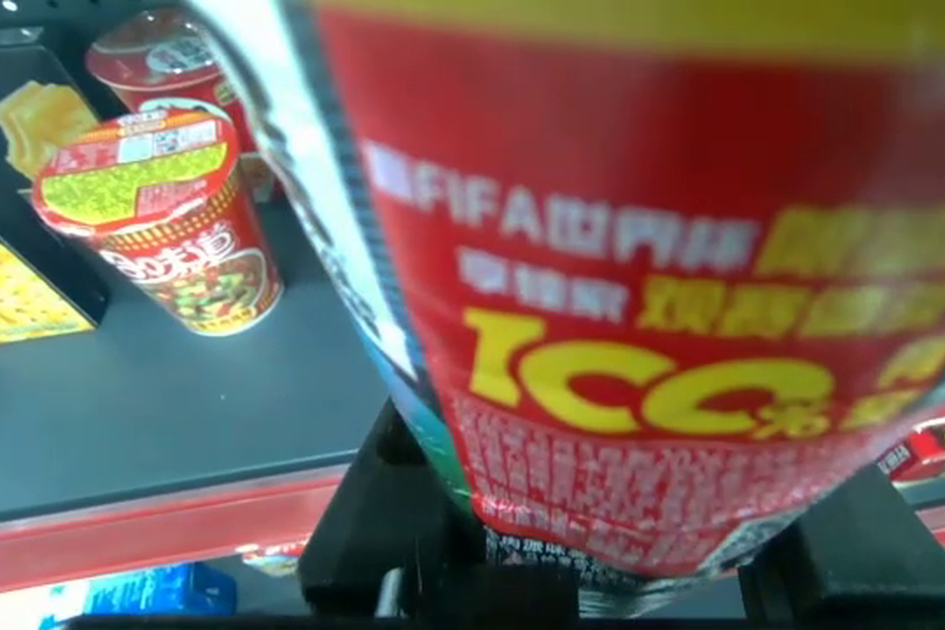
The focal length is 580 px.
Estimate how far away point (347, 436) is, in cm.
31.6
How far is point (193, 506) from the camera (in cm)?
30.0
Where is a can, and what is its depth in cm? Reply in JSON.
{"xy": [137, 191], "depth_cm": 27.5}
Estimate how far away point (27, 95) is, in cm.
36.9
